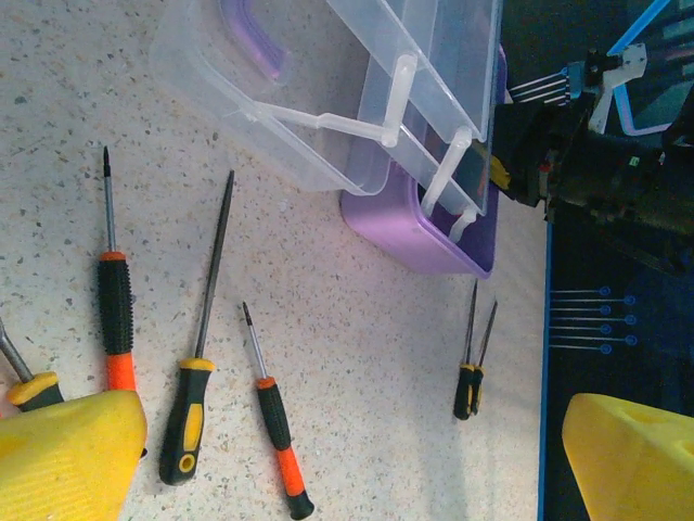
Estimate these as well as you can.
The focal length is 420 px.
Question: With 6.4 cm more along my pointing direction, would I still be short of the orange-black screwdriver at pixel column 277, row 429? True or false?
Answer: True.

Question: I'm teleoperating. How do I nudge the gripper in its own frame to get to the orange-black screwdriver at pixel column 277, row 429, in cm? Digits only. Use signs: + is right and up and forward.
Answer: [-4.6, -13.7, 11.5]

